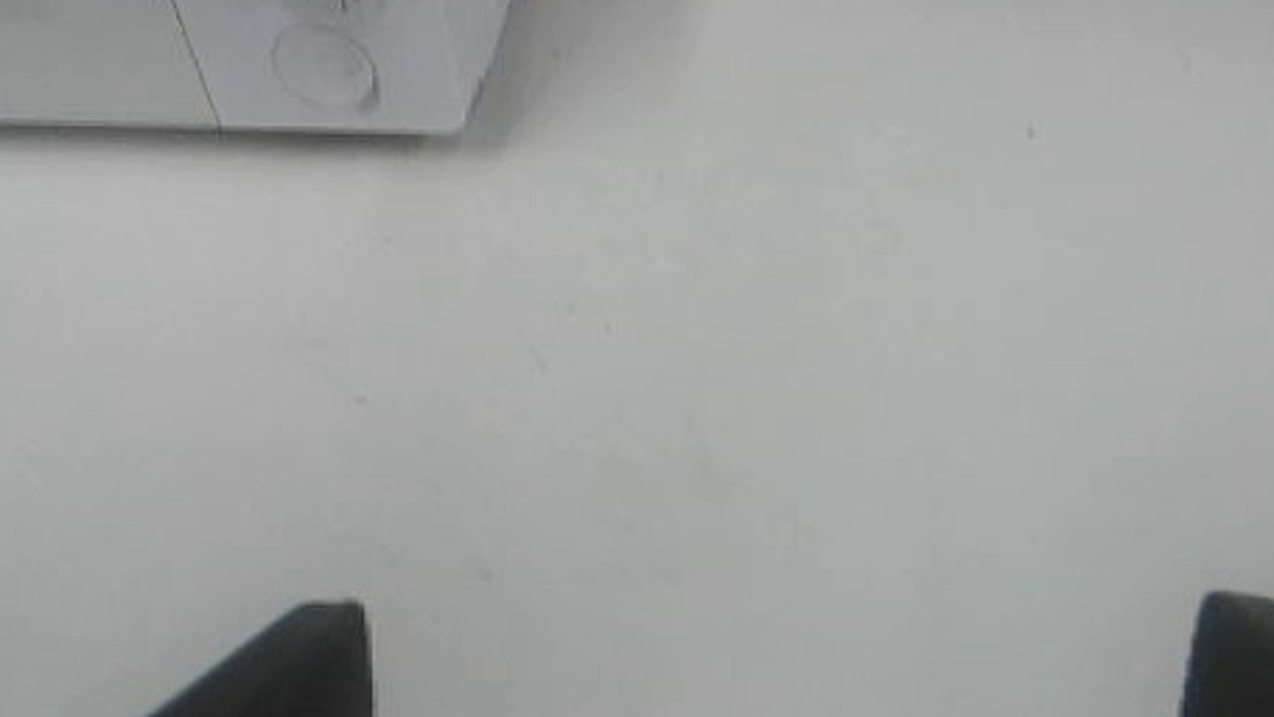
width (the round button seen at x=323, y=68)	3.6 centimetres
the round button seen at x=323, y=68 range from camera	50.6 centimetres
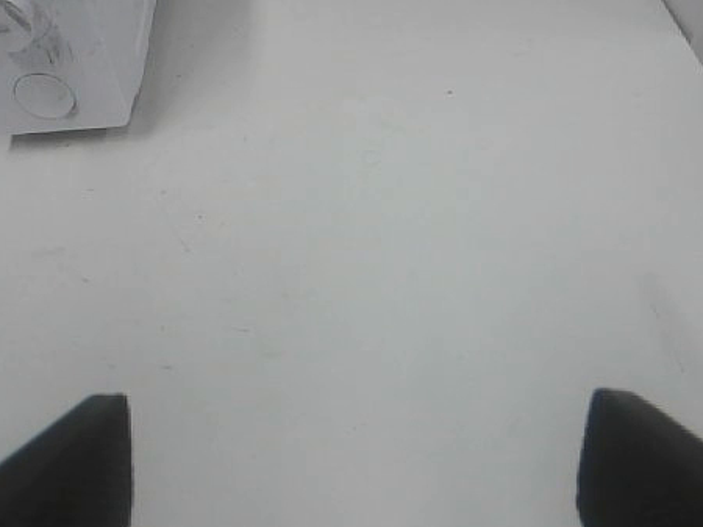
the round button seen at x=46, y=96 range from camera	49.3 centimetres
